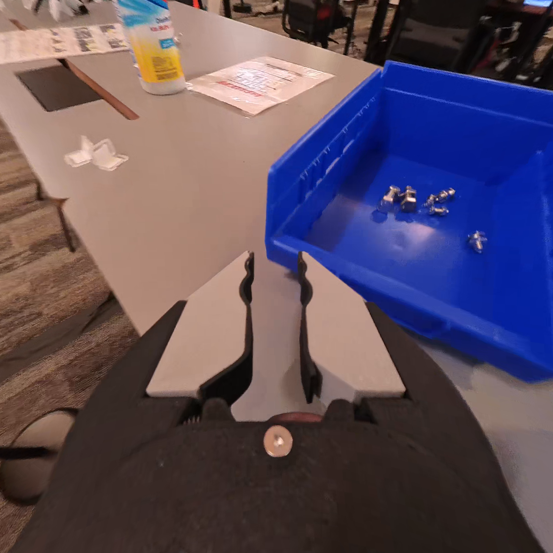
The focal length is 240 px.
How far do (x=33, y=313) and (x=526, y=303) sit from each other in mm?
1501

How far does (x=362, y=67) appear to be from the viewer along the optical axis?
596 mm

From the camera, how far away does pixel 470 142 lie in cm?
31.0

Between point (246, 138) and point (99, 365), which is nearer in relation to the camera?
point (246, 138)

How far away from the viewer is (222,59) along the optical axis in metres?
0.611

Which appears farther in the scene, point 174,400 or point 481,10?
point 481,10

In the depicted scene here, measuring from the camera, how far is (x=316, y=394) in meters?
0.074

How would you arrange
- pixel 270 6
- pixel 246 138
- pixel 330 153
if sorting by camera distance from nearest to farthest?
pixel 330 153
pixel 246 138
pixel 270 6

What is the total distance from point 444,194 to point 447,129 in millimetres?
95

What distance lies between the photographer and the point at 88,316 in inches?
40.36

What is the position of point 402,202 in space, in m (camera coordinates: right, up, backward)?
(0.151, 0.089, -0.286)

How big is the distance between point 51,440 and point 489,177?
4.113 ft

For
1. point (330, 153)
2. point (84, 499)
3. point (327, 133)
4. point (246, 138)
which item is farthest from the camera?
point (246, 138)

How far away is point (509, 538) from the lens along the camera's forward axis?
41 mm

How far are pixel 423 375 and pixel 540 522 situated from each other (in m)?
0.174

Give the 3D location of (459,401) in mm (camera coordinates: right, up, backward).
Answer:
(47, -32, -61)

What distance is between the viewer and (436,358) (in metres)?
0.192

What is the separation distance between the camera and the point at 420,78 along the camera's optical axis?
29.3cm

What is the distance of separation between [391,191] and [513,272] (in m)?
0.145

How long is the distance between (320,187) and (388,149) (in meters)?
0.196

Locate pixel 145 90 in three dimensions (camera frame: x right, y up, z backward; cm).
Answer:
(-26.5, 37.7, -48.8)

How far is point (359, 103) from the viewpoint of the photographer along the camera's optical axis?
25.5 cm

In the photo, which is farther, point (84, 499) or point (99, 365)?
point (99, 365)
